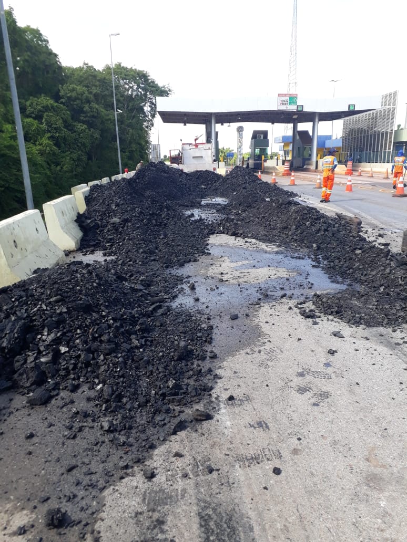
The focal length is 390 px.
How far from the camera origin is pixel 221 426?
3.51m

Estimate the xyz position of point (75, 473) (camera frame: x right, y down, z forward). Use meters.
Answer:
(-1.00, 1.58, 3.01)

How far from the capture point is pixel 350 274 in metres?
7.50

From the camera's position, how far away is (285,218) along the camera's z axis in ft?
37.9

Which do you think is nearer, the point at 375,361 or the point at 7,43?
the point at 375,361

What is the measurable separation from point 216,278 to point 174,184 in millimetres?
16953

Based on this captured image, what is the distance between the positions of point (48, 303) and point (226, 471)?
3.13 meters

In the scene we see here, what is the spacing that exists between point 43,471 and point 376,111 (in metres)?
58.7

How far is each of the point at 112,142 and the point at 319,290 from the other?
3571 centimetres

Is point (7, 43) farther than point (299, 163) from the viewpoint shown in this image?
No

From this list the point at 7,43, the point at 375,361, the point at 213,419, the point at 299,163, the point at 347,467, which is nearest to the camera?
the point at 347,467

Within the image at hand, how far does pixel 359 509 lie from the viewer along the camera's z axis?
265 centimetres

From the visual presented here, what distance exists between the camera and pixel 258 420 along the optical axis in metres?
3.57

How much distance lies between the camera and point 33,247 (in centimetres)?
742

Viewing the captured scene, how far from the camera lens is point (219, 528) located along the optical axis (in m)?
2.55

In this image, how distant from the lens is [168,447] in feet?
10.8

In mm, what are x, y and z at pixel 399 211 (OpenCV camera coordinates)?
(7326, -2232, 14477)

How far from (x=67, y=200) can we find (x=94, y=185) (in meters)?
4.92

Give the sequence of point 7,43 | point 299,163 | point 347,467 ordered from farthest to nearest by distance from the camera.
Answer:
point 299,163 → point 7,43 → point 347,467

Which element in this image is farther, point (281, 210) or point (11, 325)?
point (281, 210)

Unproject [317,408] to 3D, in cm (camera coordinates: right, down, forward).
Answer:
(110, 132, 371)

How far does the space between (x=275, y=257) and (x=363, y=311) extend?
3.34m

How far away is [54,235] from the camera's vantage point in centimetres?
988
